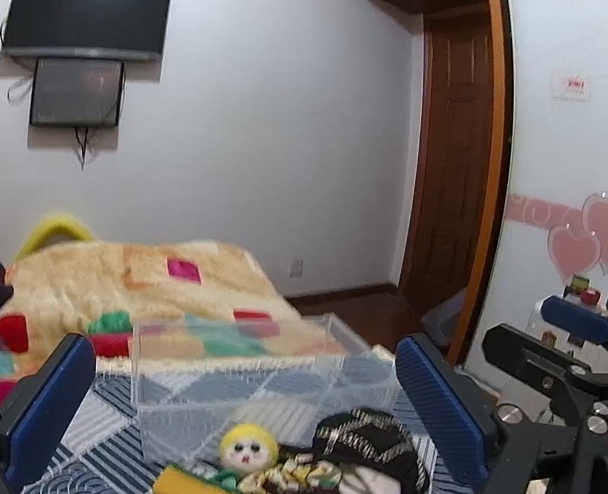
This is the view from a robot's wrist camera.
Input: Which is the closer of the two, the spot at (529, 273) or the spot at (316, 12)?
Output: The spot at (529, 273)
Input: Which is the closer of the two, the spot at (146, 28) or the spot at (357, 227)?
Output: The spot at (146, 28)
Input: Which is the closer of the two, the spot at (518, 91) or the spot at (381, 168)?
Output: The spot at (518, 91)
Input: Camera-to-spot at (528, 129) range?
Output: 1.15 m
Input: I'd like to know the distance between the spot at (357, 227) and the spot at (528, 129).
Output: 1.31 m
